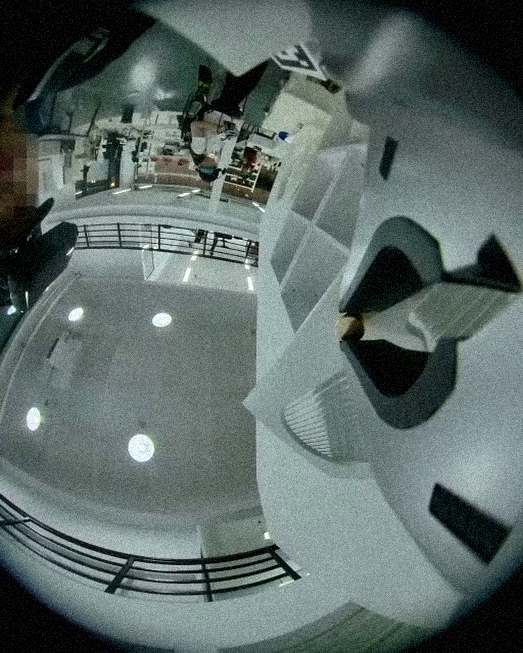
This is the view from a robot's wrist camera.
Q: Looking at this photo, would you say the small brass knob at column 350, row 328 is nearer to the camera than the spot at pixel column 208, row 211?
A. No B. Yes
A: B. Yes
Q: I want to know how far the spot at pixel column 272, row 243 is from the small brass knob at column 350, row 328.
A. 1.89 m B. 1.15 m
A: A. 1.89 m
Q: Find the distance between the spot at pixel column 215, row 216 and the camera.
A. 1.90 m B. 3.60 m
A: B. 3.60 m
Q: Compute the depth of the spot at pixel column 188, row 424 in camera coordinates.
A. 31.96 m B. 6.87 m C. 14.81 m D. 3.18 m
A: D. 3.18 m
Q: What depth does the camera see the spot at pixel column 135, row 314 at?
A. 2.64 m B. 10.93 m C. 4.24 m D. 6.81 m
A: C. 4.24 m
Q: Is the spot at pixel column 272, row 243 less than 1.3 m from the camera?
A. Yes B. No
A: B. No
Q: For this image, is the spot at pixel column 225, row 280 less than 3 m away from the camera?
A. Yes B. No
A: B. No
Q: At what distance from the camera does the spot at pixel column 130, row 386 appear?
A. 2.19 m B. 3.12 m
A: B. 3.12 m
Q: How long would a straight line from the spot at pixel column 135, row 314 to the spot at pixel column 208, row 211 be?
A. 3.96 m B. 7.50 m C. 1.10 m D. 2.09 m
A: A. 3.96 m
